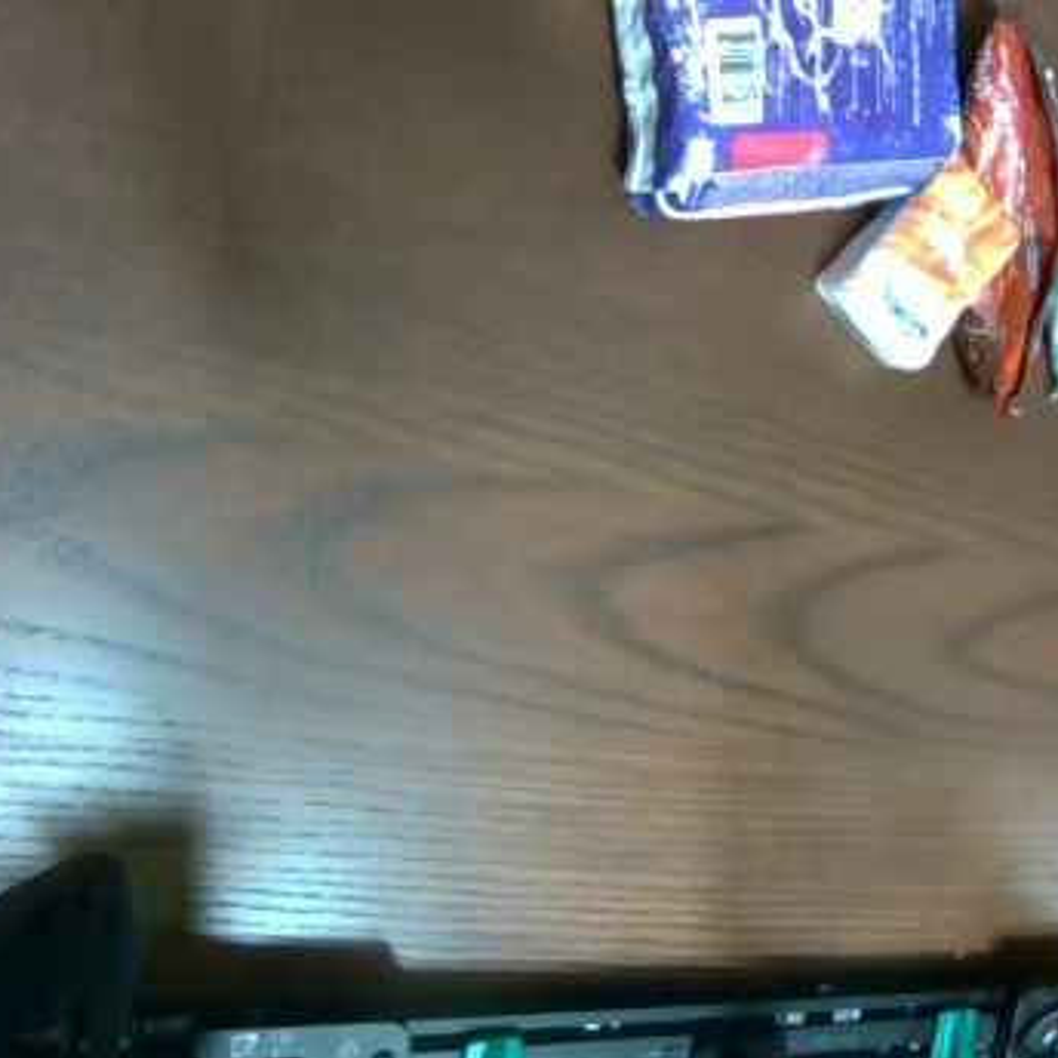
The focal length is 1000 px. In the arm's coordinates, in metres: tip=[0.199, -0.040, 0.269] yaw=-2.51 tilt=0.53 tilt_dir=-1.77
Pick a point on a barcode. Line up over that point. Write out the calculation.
Barcode: pixel (727, 90)
Where the gripper would land: (281, 567)
Error right in the picture ≈ 0.141 m
Error up in the picture ≈ 0.164 m
Picture right, in the arm's axes = (cos(yaw), sin(yaw)) = (cos(-2.51), sin(-2.51)) = (-0.807, -0.590)
Picture up, in the arm's axes = (-sin(yaw), cos(yaw)) = (0.590, -0.807)
Move = error right × picture right + error up × picture up = 0.141 × (-0.807, -0.590) + 0.164 × (0.590, -0.807) = (-0.017, -0.216) m
Target = tip + move = (0.199, -0.040) + (-0.017, -0.216) = (0.182, -0.256) m
Length of the move = √((-0.017)² + (-0.216)²) = 0.217 m
Lined up already (within 0.02 m)? 0.217 ≥ 0.02, so no
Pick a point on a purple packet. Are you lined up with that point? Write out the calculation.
Purple packet: pixel (795, 96)
Where the gripper would land: (281, 567)
Error right in the picture ≈ 0.167 m
Error up in the picture ≈ 0.166 m
Picture right, in the arm's axes = (cos(yaw), sin(yaw)) = (cos(-2.51), sin(-2.51)) = (-0.807, -0.590)
Picture up, in the arm's axes = (-sin(yaw), cos(yaw)) = (0.590, -0.807)
Move = error right × picture right + error up × picture up = 0.167 × (-0.807, -0.590) + 0.166 × (0.590, -0.807) = (-0.037, -0.232) m
Target = tip + move = (0.199, -0.040) + (-0.037, -0.232) = (0.162, -0.272) m
Length of the move = √((-0.037)² + (-0.232)²) = 0.235 m
Lined up (within 0.02 m)? 0.235 ≥ 0.02, so no
